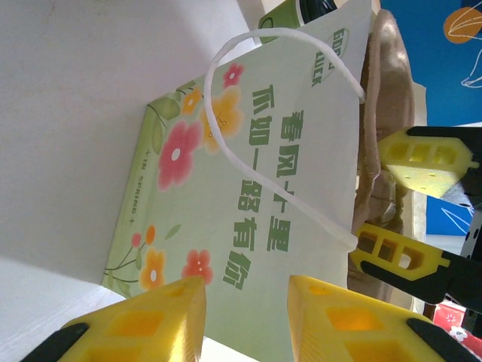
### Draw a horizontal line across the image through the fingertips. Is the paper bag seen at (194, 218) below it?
No.

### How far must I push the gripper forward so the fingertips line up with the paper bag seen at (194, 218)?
The paper bag seen at (194, 218): 10.8 centimeters.

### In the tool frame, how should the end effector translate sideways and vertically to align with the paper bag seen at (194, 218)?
You'd move 3.5 centimeters to the left and 4.3 centimeters down.

